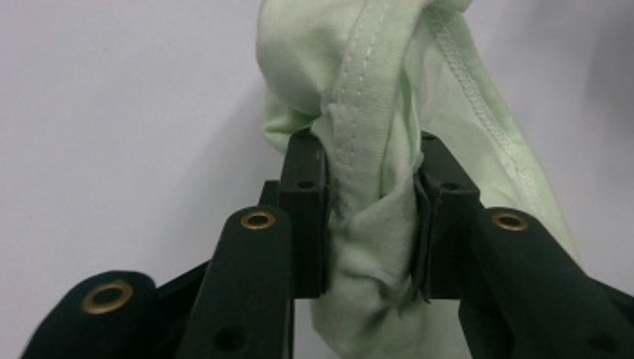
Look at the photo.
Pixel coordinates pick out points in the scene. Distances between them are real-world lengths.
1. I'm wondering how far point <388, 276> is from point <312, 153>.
3.2 centimeters
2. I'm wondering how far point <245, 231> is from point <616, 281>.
13.1 centimeters
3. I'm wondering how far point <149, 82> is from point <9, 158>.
6.4 centimeters
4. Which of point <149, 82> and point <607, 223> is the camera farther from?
point <149, 82>
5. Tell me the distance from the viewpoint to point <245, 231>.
7.3 centimeters
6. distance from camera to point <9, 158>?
16.7 centimeters
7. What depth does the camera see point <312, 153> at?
9.2 centimeters
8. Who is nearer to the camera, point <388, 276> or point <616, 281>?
point <388, 276>
